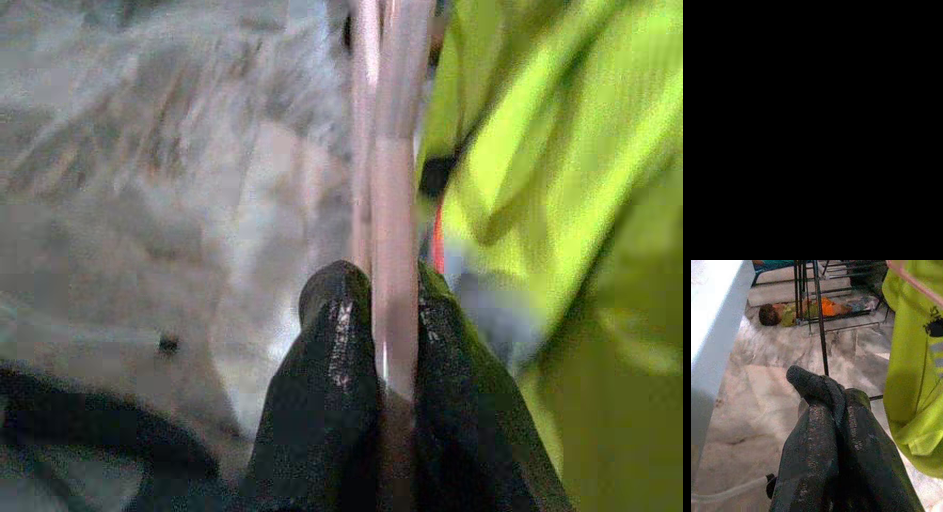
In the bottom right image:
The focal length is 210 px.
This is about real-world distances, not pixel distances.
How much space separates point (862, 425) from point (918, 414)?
44.7cm

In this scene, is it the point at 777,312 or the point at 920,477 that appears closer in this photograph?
the point at 920,477

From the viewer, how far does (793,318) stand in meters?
1.33

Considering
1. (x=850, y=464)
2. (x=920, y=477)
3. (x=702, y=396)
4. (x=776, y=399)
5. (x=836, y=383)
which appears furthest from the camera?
(x=776, y=399)

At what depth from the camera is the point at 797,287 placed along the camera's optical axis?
3.642 ft

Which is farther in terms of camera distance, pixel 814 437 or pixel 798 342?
pixel 798 342

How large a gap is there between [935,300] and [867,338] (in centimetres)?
94.3

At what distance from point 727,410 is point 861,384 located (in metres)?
0.62

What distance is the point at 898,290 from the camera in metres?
0.44

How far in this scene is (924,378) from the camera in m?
0.44

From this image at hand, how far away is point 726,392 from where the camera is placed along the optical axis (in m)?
1.01

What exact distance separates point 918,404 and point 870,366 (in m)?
0.65

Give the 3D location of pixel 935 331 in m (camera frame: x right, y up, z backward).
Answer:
(0.215, 0.099, -0.385)

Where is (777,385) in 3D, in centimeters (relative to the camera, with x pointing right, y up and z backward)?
(-18.9, 0.4, -102.7)

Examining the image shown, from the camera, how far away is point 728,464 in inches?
31.25

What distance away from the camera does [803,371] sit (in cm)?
8.7

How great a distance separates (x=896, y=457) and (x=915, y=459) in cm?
53.6

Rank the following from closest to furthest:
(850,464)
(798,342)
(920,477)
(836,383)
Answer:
(850,464), (836,383), (920,477), (798,342)

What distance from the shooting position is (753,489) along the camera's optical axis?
28.48 inches

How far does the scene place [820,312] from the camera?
74.1cm

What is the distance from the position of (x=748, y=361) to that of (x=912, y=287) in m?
0.94

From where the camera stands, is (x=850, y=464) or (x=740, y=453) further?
(x=740, y=453)

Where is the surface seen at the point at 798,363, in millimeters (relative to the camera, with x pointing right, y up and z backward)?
(-95, 118, -1129)
